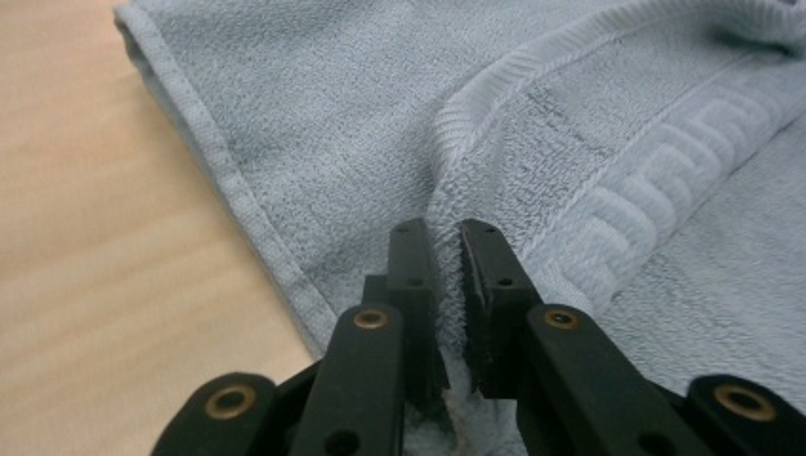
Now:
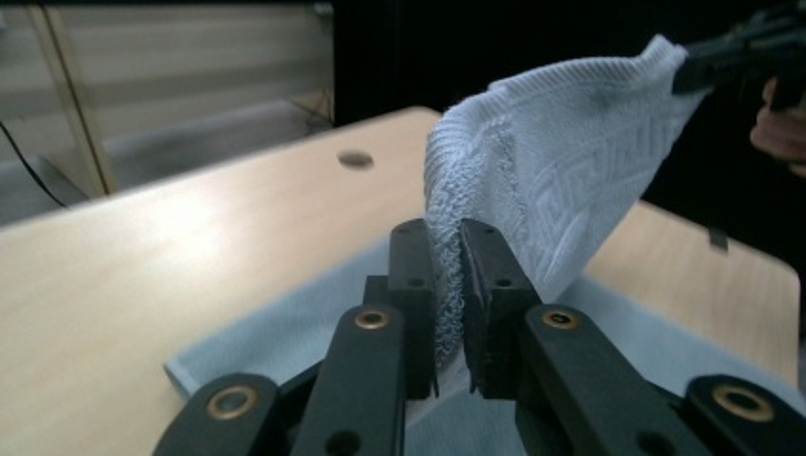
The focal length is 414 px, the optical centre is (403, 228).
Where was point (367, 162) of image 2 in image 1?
out of view
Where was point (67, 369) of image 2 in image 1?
[38, 183]
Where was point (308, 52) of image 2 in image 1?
out of view
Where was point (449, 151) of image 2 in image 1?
moved
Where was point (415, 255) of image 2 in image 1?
on the gripper
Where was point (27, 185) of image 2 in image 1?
out of view
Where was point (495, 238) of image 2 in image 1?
on the gripper
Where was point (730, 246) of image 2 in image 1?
out of view
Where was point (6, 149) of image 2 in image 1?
out of view
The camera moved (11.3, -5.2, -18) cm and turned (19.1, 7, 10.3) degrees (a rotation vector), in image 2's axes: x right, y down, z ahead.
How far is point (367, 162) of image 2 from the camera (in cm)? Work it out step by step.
In image 1: out of view, so can't triangulate
Depth by eye ~ 57.6 cm
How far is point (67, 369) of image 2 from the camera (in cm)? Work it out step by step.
In image 1: (38, 183)
Lens distortion: small
Corrected for the turn = (38, 183) rotated by (-19.1, -7, -10.3) degrees = (-75, 411)
Parallax in x = -75 - 67 = -142 px
Pixels from centre = -75 - 403 = -478 px
Depth = (focal length * move right - pixels from centre * move ahead) / parallax = (414 * 11.3 - (-478) * (-18)) / (-142) = (4678.2 - 8604) / (-142) = -3925.8 / (-142) = 27.6 cm
